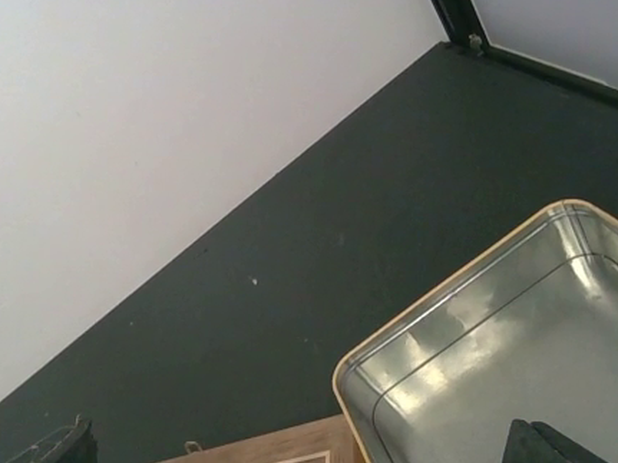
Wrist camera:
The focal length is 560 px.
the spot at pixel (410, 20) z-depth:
65.6 cm
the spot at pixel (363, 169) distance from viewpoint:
57.3 cm
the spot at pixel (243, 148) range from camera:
66.2 cm
